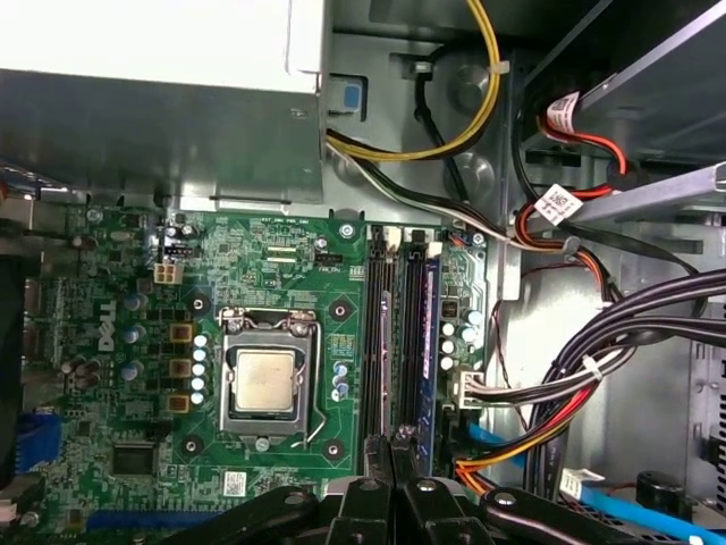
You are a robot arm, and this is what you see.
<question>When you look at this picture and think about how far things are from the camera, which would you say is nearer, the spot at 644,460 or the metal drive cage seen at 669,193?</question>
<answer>The metal drive cage seen at 669,193, it seems.</answer>
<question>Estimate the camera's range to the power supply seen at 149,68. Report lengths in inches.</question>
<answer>Its depth is about 3.9 inches.</answer>
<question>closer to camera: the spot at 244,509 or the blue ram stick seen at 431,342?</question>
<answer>The spot at 244,509.</answer>
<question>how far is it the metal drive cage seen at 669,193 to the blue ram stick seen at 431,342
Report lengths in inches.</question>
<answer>Straight line: 5.0 inches.</answer>
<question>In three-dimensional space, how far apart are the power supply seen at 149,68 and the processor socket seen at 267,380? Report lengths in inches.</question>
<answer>Around 6.6 inches.</answer>
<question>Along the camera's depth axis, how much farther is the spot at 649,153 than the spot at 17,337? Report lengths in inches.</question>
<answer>by 2.7 inches</answer>
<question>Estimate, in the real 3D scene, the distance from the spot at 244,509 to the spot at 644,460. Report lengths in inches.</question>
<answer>Best guess: 11.0 inches.</answer>
